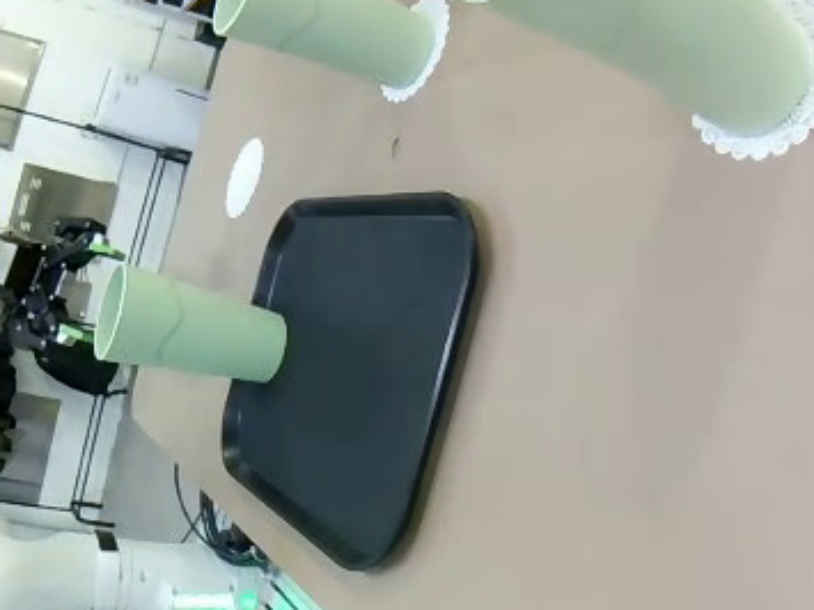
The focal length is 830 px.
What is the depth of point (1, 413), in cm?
406.0
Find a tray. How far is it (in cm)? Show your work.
Pixel: (370, 280)
Edges: (303, 535), (389, 195)
Apparent size = sqrt((389 - 303)**2 + (535 - 195)**2) = 351 px
Actual size ~ 26.7 cm
Depth = focal length * actual size / apparent size = 830 * 26.7 / 351 = 63.1 cm
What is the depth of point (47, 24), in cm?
391.9
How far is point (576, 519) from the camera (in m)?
0.406
